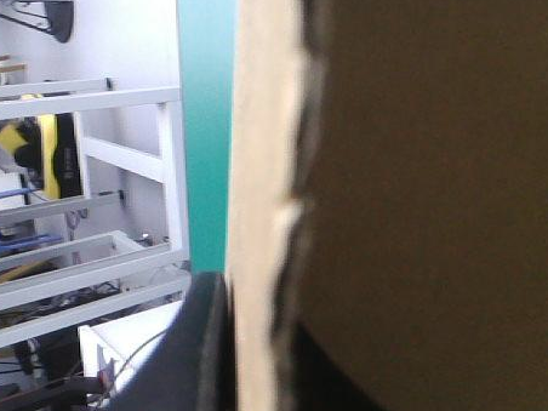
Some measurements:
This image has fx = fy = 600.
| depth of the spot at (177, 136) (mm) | 2005 |
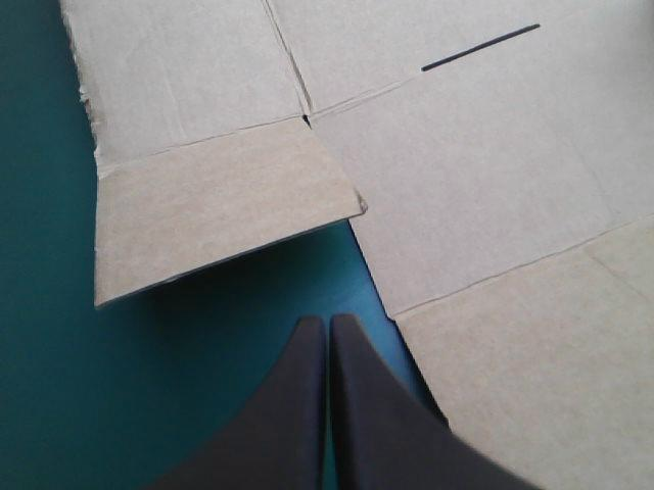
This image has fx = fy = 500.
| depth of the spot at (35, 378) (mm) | 210 |
